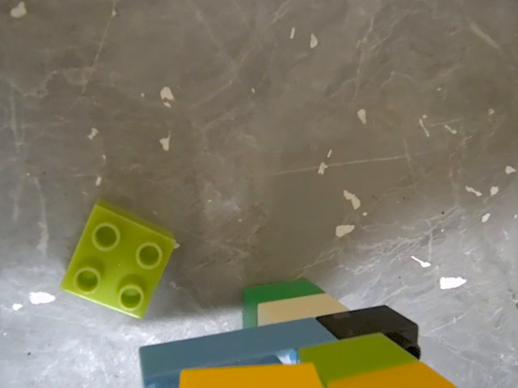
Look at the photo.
Query: Suppose the gripper picks items starting from the bottom of the frame and working up. Which of the lime brick seen at (x=125, y=248) or the long blue brick seen at (x=261, y=346) does it pick second?
Result: the lime brick
Query: Which way should I push the long blue brick seen at (x=261, y=346) to get it farther from the lime brick seen at (x=125, y=248): left or right, from the camera's view?
Result: right
Query: If the photo were cut vertically halfway between the lime brick seen at (x=125, y=248) and the long blue brick seen at (x=261, y=346), would the lime brick seen at (x=125, y=248) be on the left or right piece?
Result: left
